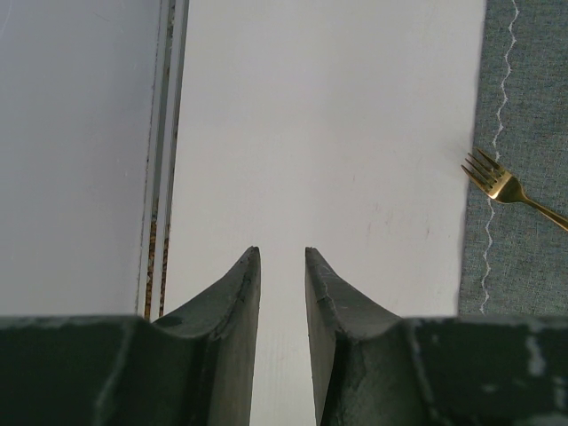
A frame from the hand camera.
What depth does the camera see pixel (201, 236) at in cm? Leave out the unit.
34.8
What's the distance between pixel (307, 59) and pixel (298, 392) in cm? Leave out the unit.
31.2
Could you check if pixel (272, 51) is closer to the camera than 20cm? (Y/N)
N
